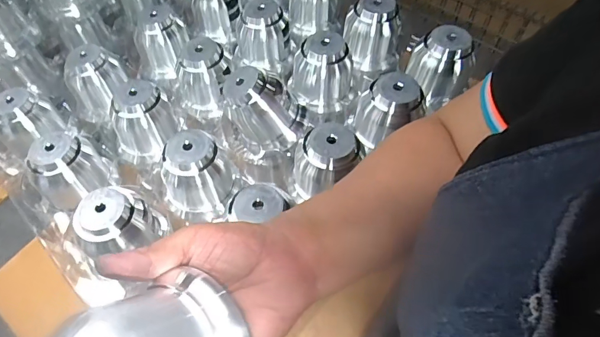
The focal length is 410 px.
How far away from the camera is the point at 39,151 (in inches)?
16.38

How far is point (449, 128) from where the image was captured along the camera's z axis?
0.340 meters

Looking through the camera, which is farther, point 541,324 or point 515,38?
point 515,38

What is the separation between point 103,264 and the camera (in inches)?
8.28

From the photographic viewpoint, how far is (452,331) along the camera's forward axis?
0.189m

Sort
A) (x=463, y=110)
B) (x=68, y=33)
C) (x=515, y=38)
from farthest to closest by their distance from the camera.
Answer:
(x=515, y=38) > (x=68, y=33) > (x=463, y=110)

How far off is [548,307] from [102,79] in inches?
21.52

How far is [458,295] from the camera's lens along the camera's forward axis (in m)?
0.197

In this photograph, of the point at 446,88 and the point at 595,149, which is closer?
the point at 595,149

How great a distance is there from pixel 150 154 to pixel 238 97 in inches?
5.64

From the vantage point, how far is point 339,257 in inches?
10.09

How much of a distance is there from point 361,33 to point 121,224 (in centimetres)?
39.7

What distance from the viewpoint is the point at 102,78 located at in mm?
533

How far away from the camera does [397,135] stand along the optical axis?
34.4 centimetres

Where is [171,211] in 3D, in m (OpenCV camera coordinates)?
(-0.146, 0.049, 0.456)

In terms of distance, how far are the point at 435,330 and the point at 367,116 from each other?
0.325m

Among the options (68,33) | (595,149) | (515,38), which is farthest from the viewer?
(515,38)

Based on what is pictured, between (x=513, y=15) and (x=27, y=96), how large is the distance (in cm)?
136.2

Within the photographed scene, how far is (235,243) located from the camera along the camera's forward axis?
23.0cm

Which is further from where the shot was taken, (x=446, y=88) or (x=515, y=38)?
(x=515, y=38)

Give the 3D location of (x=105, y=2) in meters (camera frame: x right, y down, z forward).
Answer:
(-0.307, -0.263, 0.613)

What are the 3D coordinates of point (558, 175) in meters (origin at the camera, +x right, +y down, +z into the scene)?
(0.112, 0.003, 0.194)

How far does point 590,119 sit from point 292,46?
1.657 feet
